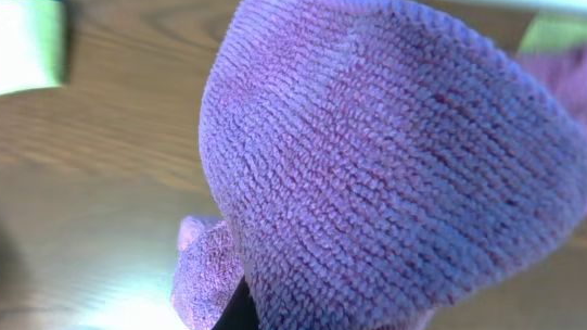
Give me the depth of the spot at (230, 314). approx. 6.4 centimetres
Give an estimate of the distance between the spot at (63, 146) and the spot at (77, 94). approx. 7.8 centimetres
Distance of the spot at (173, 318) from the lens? approx. 45.9 centimetres
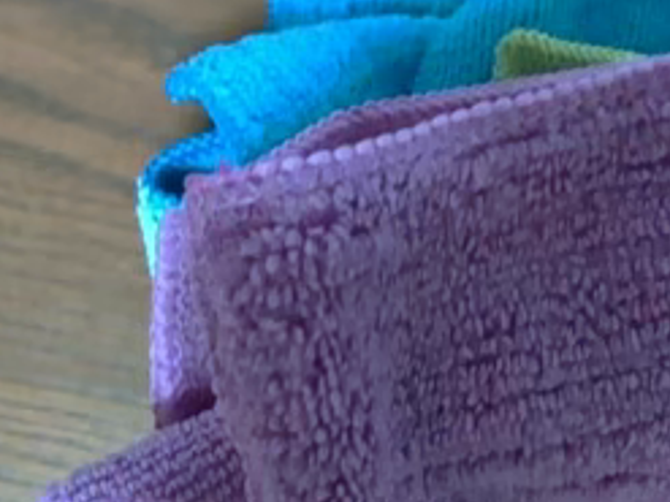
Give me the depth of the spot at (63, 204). approx. 22.6 centimetres
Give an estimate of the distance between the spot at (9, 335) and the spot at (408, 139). approx. 14.3 centimetres
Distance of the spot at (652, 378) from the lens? approx. 12.0 centimetres
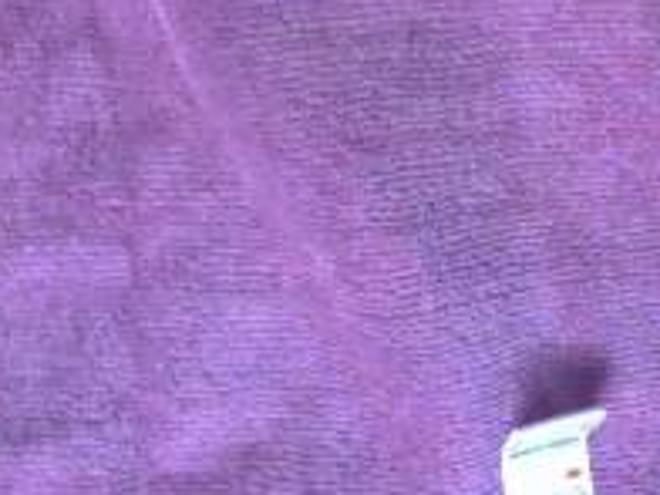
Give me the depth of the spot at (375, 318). approx. 24.0 centimetres
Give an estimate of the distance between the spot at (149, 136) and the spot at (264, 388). approx. 6.1 centimetres
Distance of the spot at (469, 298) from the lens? approx. 23.5 centimetres
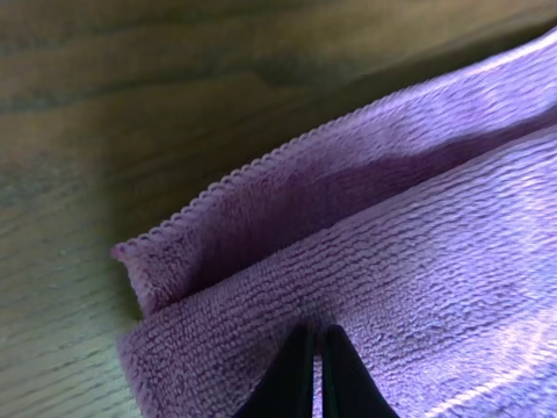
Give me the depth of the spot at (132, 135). approx. 10.5 centimetres
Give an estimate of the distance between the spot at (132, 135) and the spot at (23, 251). approx. 4.2 centimetres
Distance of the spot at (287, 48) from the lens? approx. 10.6 centimetres
